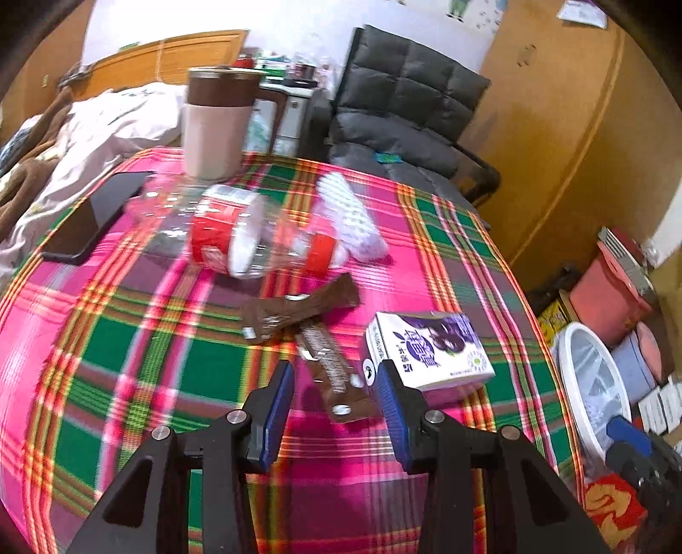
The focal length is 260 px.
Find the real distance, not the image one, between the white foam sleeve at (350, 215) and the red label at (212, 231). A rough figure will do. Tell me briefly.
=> Just about 12 cm.
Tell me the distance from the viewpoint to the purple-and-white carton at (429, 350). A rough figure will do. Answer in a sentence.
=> It's about 13 cm away.
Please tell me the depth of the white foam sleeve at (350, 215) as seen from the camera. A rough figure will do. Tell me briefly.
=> Approximately 22 cm.
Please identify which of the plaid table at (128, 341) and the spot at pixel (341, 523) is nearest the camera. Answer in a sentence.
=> The spot at pixel (341, 523) is closer to the camera.
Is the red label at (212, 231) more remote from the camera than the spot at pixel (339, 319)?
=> Nope.
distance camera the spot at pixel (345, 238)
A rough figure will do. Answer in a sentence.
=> I'd estimate 22 cm.
